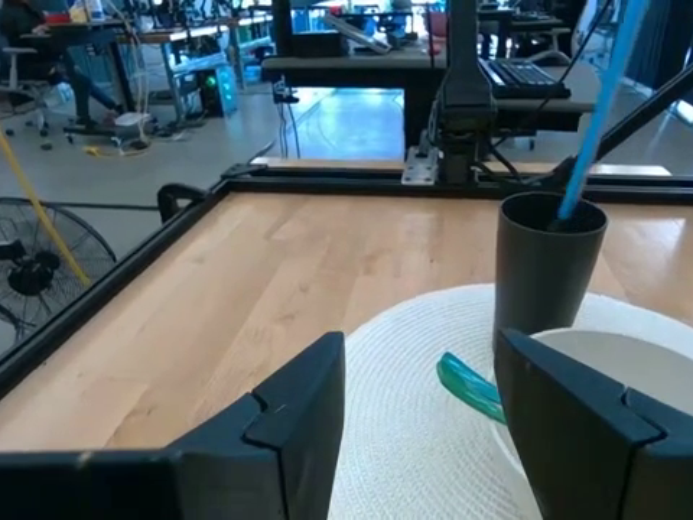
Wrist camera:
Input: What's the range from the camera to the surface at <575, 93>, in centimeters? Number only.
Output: 97.8
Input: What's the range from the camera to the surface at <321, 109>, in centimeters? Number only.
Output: 446.7
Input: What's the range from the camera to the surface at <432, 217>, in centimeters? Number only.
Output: 64.8
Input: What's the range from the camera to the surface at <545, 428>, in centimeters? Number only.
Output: 7.9
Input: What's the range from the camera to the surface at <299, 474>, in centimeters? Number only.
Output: 6.7
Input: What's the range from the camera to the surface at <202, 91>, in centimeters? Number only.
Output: 488.3
